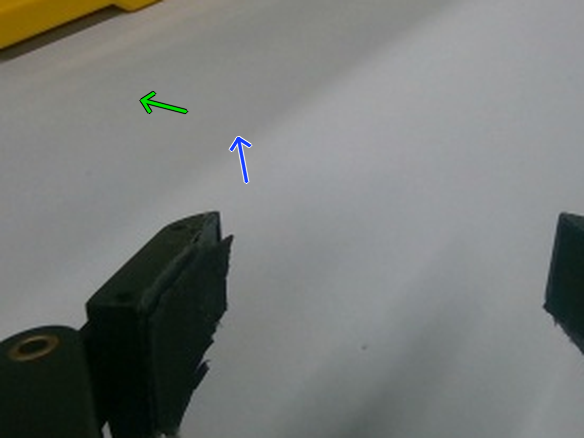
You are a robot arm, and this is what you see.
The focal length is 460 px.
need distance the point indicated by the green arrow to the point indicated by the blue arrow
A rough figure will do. Straight line: 5 cm.
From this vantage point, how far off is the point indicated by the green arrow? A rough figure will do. 22 cm from the camera.
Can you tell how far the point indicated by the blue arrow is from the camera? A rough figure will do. That's 21 cm.
